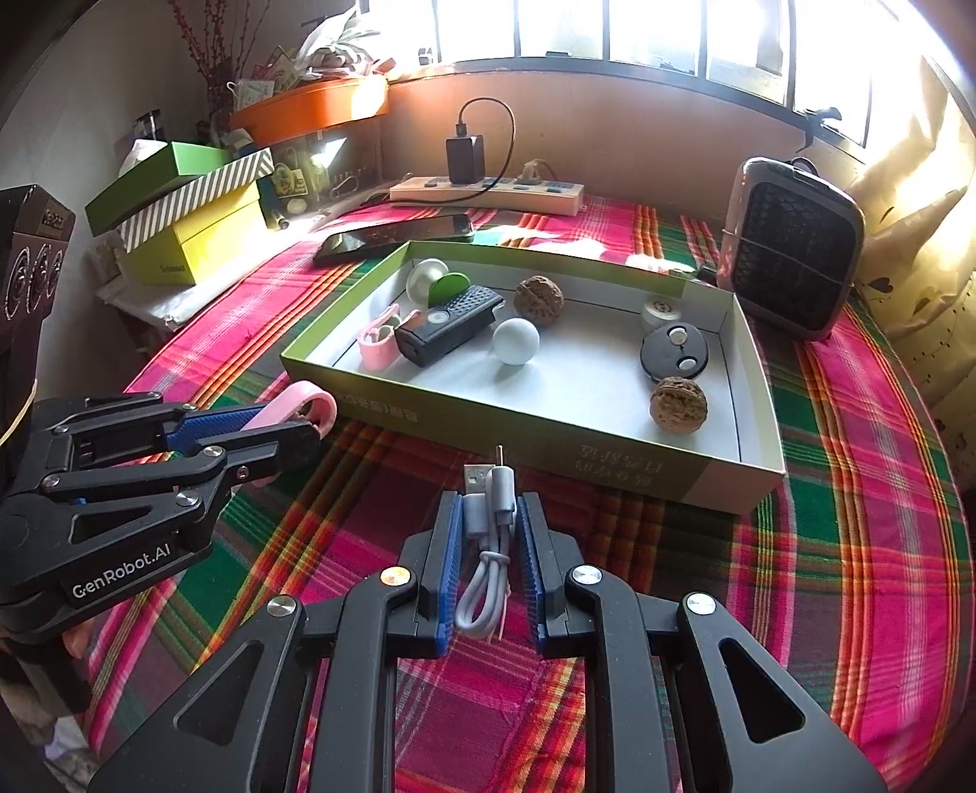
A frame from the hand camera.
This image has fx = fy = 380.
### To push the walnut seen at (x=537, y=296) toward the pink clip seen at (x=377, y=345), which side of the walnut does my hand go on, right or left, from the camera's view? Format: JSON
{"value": "right"}

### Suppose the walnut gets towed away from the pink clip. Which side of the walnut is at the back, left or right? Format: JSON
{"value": "left"}

